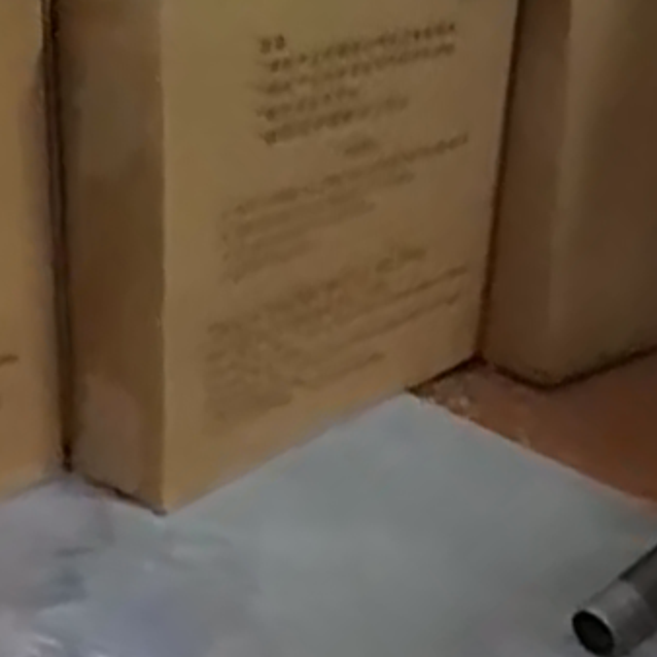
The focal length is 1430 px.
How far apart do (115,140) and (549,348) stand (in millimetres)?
354

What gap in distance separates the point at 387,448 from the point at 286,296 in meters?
0.111

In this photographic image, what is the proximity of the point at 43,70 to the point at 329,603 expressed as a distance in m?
0.280

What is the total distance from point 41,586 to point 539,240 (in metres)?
0.384

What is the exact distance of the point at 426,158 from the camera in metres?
0.808

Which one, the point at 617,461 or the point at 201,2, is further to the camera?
the point at 617,461

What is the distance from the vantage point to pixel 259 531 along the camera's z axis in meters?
0.692

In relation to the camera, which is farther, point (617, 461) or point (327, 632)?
point (617, 461)

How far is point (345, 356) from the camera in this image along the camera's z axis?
806 mm

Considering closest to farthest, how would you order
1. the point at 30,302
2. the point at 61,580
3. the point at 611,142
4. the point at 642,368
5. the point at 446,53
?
the point at 61,580, the point at 30,302, the point at 446,53, the point at 611,142, the point at 642,368

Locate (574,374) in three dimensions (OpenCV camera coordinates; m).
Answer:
(0.159, 0.029, 0.928)

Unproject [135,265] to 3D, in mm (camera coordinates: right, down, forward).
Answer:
(-92, -30, 679)

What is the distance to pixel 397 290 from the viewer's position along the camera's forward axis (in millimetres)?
830

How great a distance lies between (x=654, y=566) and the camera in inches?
25.93

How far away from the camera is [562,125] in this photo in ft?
2.766

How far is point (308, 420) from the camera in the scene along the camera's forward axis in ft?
2.579

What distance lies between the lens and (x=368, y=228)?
790 mm

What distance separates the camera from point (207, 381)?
727mm

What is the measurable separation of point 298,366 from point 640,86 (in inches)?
11.27

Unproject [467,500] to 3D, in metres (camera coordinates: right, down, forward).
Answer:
(0.074, 0.091, 0.767)

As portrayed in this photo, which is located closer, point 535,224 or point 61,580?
point 61,580

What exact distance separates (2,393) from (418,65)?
0.922ft

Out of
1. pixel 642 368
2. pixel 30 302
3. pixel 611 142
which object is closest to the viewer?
pixel 30 302
